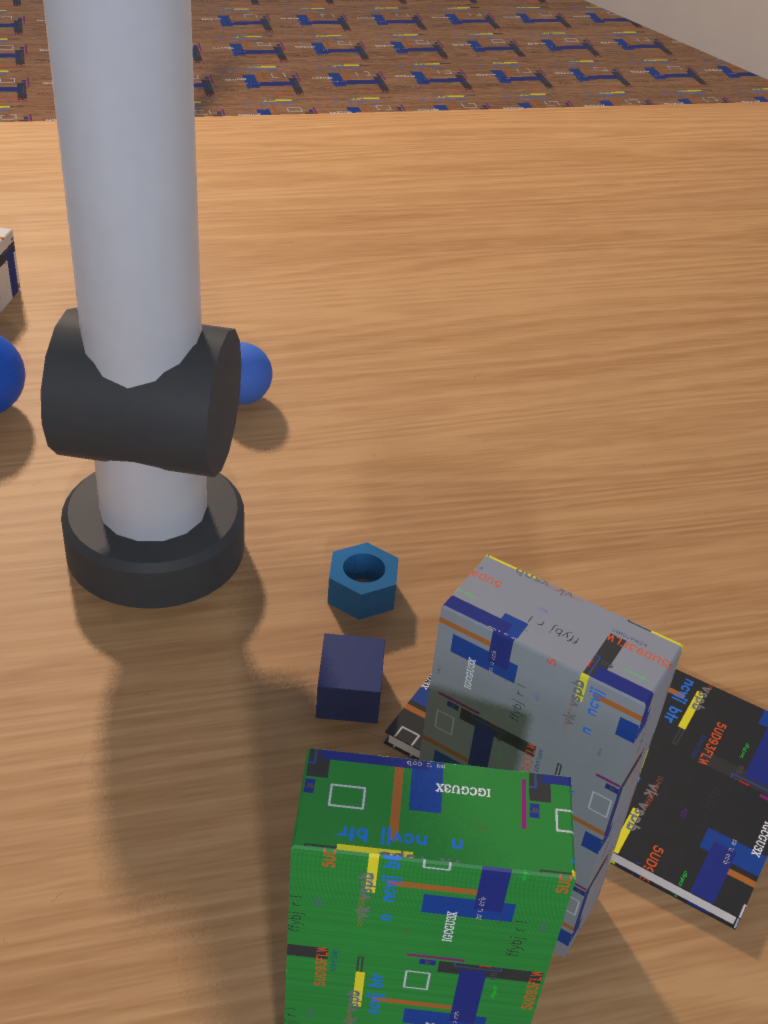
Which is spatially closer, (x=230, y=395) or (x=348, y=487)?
(x=230, y=395)

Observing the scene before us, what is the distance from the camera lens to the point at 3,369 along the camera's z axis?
0.776 m

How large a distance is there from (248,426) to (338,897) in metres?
0.477

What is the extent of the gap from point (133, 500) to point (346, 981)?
12.38 inches

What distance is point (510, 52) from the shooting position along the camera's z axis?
3737 millimetres

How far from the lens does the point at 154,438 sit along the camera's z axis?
612 mm

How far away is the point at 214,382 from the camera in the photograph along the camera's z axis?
23.96 inches

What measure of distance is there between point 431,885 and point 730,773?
0.283m

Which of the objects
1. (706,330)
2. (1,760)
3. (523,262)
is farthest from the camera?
(523,262)

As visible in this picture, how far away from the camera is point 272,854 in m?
0.566

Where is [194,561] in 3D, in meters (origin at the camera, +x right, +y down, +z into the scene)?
(-0.105, 0.027, 0.667)

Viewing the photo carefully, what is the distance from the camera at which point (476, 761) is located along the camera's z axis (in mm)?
495

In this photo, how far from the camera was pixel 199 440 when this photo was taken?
24.01 inches

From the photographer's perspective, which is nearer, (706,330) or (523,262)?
(706,330)

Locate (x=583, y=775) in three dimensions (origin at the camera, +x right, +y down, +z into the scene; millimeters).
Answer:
(77, 101, 463)

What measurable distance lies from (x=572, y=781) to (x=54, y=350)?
0.335m

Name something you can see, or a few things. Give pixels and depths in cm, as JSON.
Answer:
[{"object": "nut", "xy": [362, 593], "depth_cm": 67.4}]

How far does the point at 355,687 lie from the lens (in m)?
0.615
